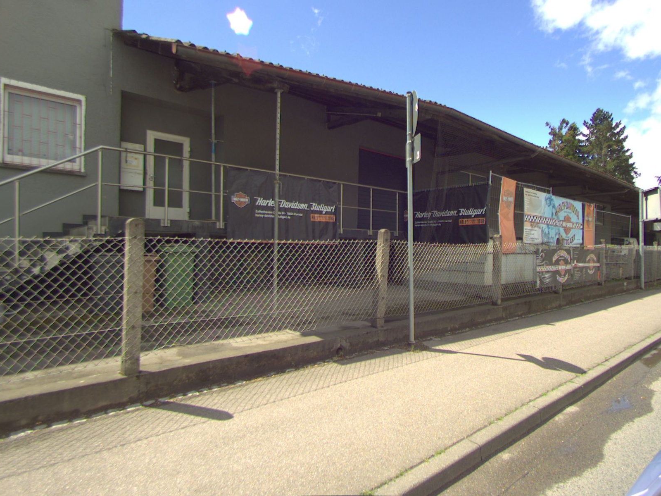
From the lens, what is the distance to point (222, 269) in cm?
972

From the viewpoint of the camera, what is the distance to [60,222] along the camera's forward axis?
760cm

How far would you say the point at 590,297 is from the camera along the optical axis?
1030cm

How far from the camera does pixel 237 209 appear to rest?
7.97 meters

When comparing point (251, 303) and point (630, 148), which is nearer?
point (251, 303)

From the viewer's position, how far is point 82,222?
7.82m

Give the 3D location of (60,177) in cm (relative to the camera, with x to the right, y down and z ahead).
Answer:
(-487, -124, 761)

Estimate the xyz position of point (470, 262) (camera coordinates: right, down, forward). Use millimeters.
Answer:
(3315, 324, 9564)

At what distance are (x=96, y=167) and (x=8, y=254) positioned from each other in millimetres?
2034

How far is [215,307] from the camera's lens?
7025 mm

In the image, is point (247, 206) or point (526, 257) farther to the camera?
point (526, 257)

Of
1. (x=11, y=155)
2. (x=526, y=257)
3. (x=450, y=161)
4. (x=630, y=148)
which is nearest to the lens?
(x=11, y=155)

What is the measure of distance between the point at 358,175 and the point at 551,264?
614 centimetres

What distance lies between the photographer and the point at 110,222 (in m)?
6.68

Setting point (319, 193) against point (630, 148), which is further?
point (630, 148)

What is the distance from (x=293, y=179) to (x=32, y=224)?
4735 mm

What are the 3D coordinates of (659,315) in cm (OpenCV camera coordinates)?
(679, 134, 821)

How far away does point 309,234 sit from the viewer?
9041 mm

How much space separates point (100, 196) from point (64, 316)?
2633 millimetres

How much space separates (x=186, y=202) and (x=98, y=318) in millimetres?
4010

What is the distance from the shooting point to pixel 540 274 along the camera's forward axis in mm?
8380

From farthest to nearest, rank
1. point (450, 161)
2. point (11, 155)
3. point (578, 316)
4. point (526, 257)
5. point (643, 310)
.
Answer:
point (450, 161)
point (526, 257)
point (643, 310)
point (578, 316)
point (11, 155)

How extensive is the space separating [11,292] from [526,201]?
11.2 metres
